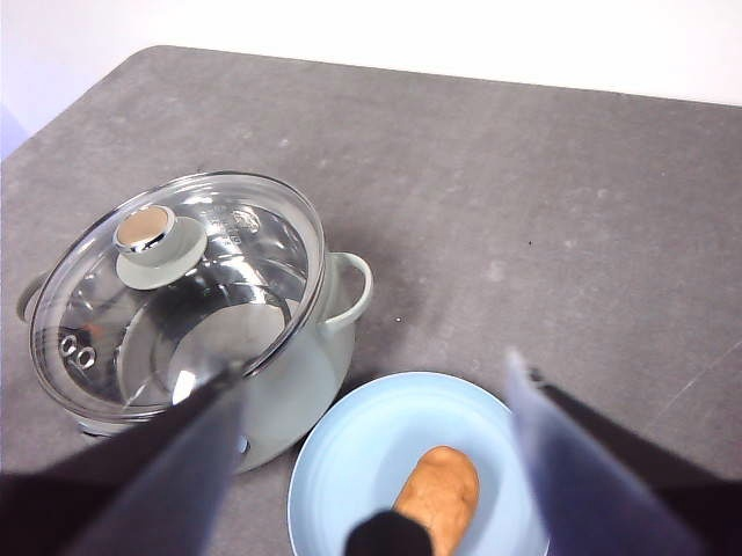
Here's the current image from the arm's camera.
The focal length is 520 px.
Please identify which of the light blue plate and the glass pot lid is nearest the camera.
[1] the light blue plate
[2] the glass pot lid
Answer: 1
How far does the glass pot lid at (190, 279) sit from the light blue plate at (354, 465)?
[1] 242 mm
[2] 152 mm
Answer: 1
